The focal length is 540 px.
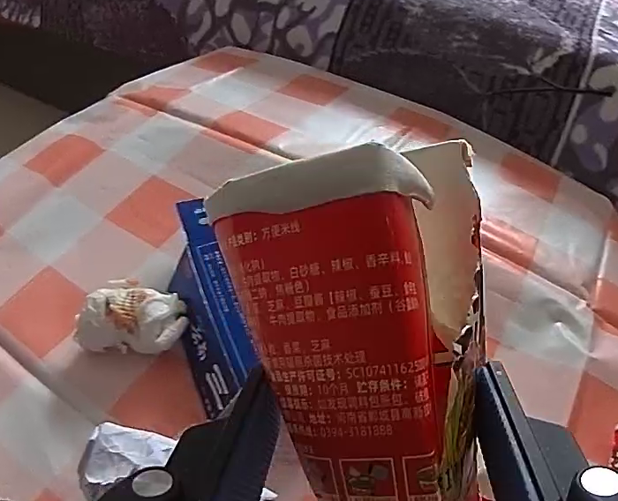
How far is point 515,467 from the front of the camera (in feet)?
0.268

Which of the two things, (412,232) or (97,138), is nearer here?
(412,232)

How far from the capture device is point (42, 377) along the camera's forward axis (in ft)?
0.954

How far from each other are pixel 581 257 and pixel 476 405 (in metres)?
0.337

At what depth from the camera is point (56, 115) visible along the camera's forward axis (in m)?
0.978

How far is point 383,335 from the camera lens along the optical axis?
9.3 centimetres

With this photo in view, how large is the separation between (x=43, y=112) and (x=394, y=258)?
1088 mm

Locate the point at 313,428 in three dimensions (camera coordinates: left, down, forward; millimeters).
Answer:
(0, 34, 101)

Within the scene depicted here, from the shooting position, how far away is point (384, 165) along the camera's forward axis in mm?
88

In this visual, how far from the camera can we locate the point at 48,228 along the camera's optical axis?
374 mm

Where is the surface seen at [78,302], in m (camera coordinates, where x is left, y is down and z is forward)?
(0.151, 0.033, 0.331)

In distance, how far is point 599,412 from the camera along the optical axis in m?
0.289

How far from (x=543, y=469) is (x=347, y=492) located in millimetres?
41

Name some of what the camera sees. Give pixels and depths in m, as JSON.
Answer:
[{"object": "torn red snack packet", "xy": [361, 333], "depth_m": 0.094}, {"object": "crumpled wrapper", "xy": [127, 316], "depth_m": 0.293}, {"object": "blue carton", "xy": [211, 316], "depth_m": 0.288}]

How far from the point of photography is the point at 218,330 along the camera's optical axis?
282 millimetres

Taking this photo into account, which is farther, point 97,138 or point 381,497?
point 97,138

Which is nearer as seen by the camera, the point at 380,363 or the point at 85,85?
the point at 380,363
